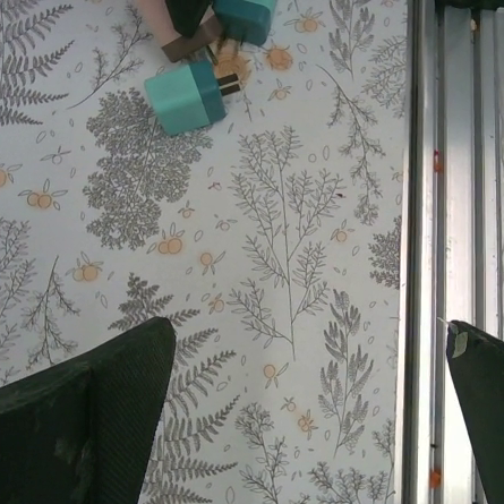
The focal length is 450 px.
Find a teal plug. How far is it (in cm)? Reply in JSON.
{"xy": [187, 95], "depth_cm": 28.6}
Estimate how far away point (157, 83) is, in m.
0.286
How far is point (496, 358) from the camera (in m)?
0.108
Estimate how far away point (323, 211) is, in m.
0.323
